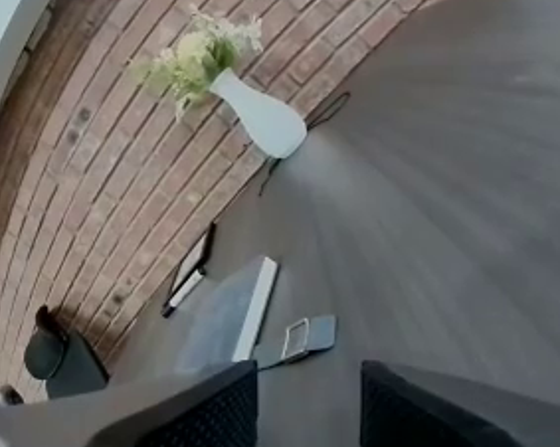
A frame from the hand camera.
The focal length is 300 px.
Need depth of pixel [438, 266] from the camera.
0.142 meters
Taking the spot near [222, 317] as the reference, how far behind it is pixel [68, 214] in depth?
0.501 meters
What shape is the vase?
Rounded body with a narrower neck
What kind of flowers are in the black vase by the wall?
The vase by the wall is white, not black, and it holds pale white and greenish flowers.
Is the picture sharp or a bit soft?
The picture is a bit soft, with fine details looking blurred.
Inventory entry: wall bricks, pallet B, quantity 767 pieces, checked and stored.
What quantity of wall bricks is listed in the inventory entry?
The entry lists 767 pieces of wall bricks.
